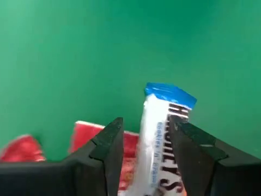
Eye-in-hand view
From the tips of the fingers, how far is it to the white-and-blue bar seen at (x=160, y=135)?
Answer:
1.2 centimetres
